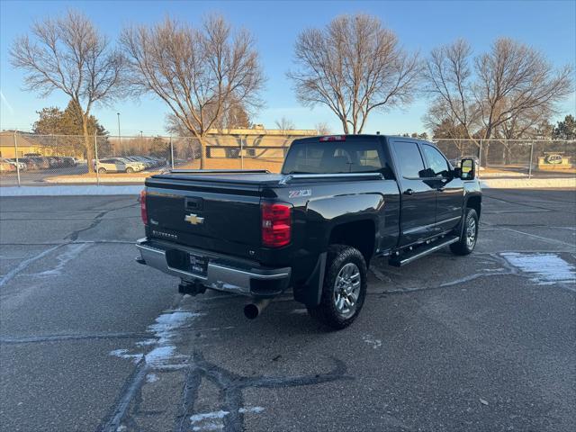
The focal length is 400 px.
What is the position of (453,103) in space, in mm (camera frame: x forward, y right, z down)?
(38969, 16149, -10957)

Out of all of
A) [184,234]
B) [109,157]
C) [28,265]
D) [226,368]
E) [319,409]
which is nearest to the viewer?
[319,409]

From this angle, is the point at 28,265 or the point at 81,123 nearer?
the point at 28,265

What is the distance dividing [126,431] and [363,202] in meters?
2.78

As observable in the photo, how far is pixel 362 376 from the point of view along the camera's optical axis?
123 inches

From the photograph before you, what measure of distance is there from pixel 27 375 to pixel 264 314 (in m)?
2.17

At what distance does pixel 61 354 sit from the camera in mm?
3453

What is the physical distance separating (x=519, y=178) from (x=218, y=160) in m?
17.2

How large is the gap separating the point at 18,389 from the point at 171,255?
153cm

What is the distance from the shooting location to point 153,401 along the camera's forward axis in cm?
279

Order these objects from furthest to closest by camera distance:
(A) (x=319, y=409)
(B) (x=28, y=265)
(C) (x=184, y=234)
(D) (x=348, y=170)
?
(B) (x=28, y=265) → (D) (x=348, y=170) → (C) (x=184, y=234) → (A) (x=319, y=409)

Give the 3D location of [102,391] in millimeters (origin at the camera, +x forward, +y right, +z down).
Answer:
(2928, -1365, 1286)

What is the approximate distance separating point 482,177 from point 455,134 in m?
22.0

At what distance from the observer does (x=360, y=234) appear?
4.30m

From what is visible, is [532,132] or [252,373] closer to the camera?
[252,373]

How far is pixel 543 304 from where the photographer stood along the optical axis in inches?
181

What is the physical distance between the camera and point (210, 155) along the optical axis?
2447cm

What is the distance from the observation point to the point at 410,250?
17.1 ft

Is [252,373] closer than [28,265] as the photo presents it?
Yes

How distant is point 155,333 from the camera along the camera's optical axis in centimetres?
387

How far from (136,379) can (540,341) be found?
11.7 feet

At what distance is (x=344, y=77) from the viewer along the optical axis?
101 ft

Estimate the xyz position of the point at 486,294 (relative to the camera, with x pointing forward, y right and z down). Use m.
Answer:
(4.93, 2.46, 0.97)
